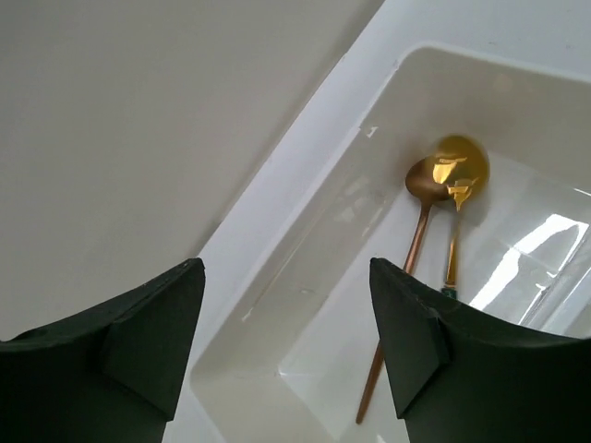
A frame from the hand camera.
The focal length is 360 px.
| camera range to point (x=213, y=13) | 28.0 cm |
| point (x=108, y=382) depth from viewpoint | 7.6 cm |
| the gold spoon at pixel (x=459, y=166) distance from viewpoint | 25.4 cm |
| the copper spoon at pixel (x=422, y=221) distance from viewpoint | 26.5 cm |
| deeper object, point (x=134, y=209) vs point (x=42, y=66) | point (x=134, y=209) |
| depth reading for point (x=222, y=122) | 33.6 cm |
